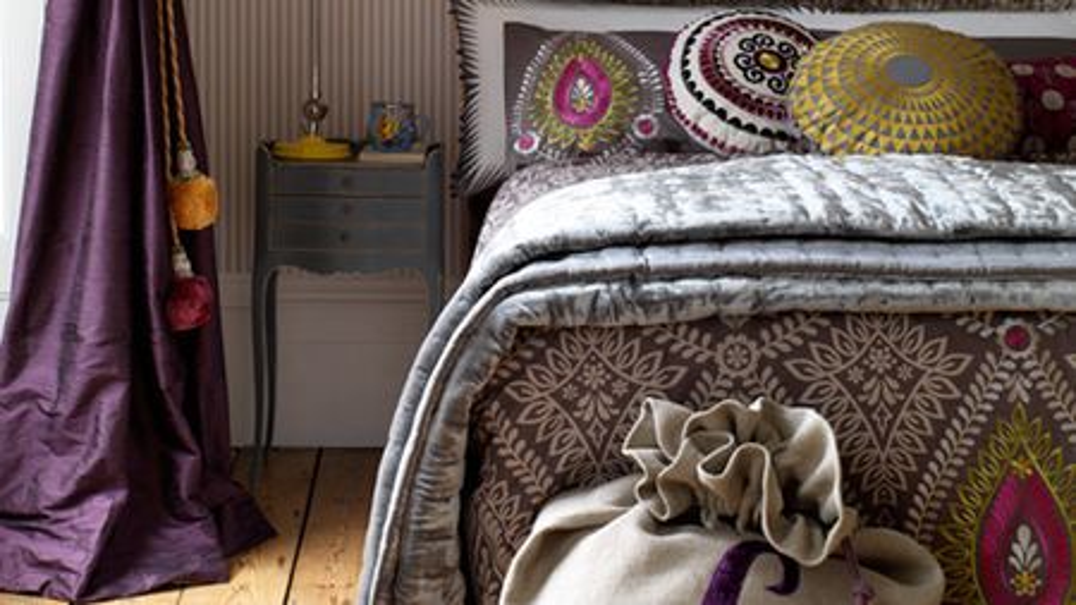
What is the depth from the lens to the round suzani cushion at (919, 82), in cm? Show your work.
Edge pixels: (791, 85), (1019, 92)
True size parallel to the image plane ≈ 36.9 cm
Size in pixels = √((1019 - 791)² + (92 - 85)²) = 228 px
Focal length ≈ 1850 px
Distance = focal length · true size / size in pixels = 1850 · 36.9 / 228 = 299.4 cm
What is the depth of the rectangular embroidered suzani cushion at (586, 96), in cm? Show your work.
Edge pixels: (511, 106), (663, 106)
True size parallel to the image plane ≈ 26.4 cm
Size in pixels = 663 - 511 = 152 px
Distance = focal length · true size / size in pixels = 1850 · 26.4 / 152 = 321.3 cm
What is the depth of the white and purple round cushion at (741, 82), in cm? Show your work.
Edge pixels: (673, 42), (817, 41)
True size parallel to the image plane ≈ 24.7 cm
Size in pixels = √((817 - 673)² + (42 - 41)²) = 144 px
Distance = focal length · true size / size in pixels = 1850 · 24.7 / 144 = 317.3 cm
